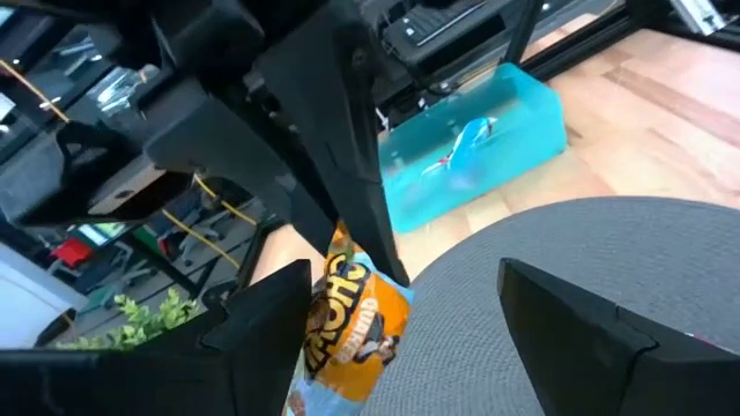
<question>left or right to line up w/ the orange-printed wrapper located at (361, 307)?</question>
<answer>left</answer>
